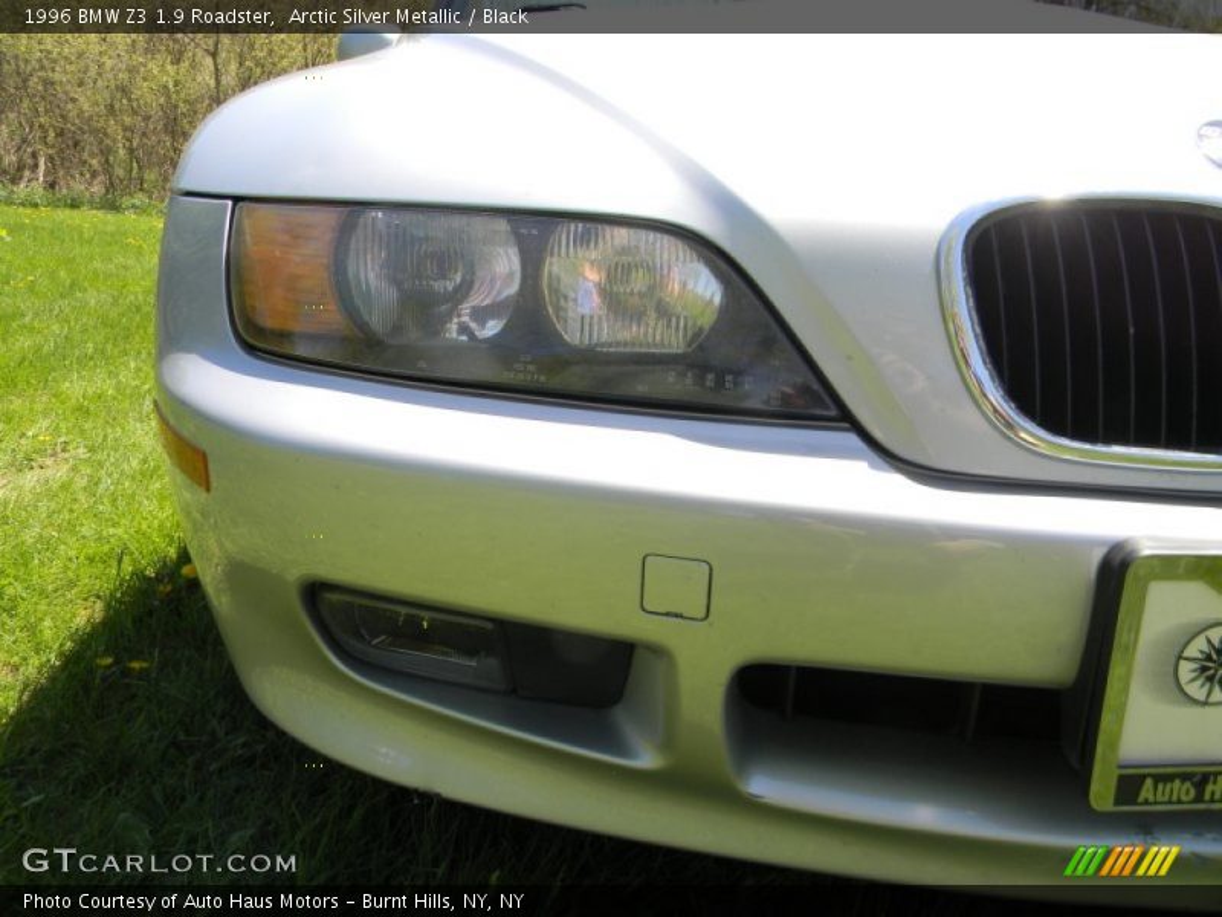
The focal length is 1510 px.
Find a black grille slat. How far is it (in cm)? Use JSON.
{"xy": [1192, 330], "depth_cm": 113.3}
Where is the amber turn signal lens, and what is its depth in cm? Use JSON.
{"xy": [287, 269], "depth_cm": 119.9}
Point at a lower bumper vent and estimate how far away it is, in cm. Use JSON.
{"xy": [903, 702], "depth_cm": 118.6}
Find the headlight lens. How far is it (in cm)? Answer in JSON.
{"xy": [515, 309], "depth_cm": 116.6}
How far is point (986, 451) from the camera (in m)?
1.084
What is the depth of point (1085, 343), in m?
1.128
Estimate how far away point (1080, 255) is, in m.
1.127
